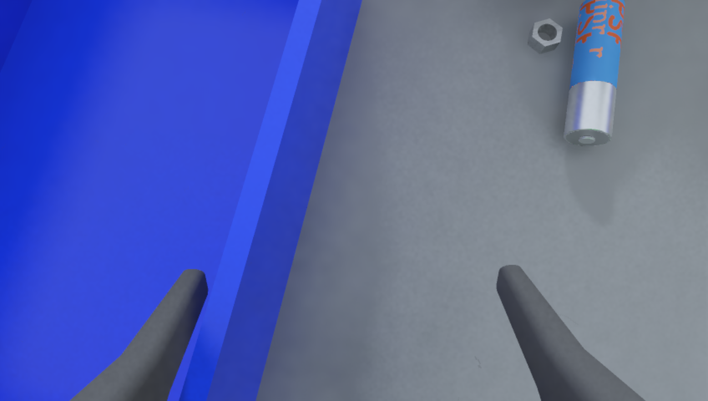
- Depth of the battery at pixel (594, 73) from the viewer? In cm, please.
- About 18.6 centimetres.
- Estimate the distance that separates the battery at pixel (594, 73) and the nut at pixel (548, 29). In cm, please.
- That's roughly 3.6 centimetres.
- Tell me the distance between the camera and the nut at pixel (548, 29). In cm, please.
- 20.7 centimetres, roughly.
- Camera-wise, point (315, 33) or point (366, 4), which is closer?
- Point (315, 33) is nearer.
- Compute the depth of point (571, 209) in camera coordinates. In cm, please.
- 19.2 centimetres or so.
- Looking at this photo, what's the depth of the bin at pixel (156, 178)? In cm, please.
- About 20.0 centimetres.
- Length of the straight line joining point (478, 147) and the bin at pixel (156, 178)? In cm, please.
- Close to 14.7 centimetres.
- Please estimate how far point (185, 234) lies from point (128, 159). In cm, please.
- About 4.6 centimetres, straight-line.
